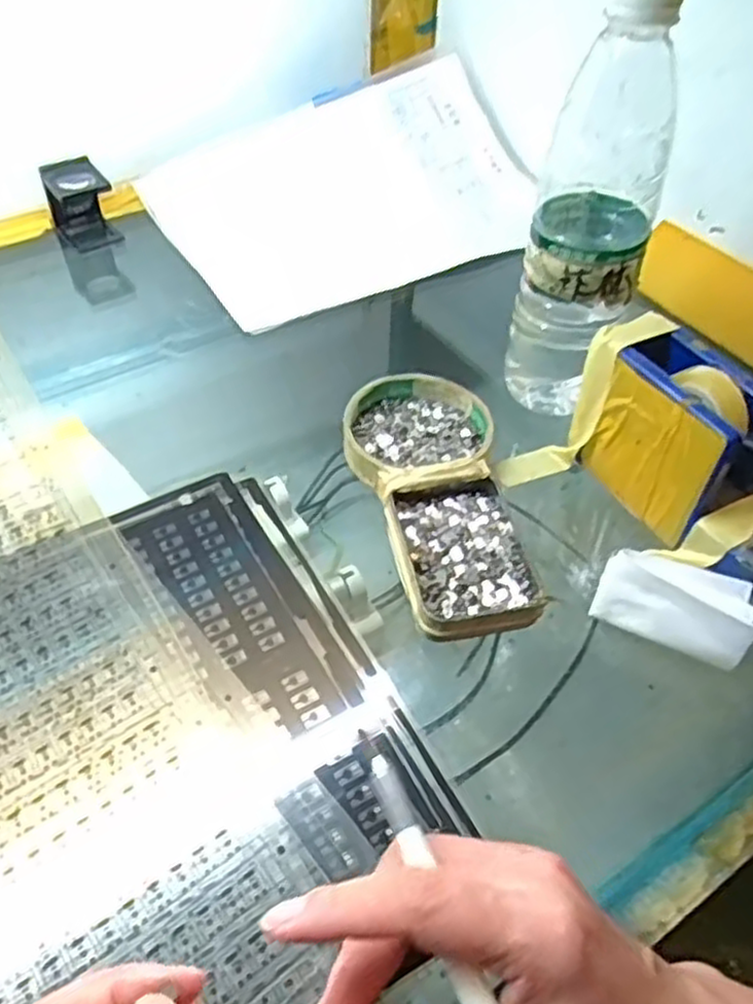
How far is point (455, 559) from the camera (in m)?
0.380
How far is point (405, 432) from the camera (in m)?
0.428
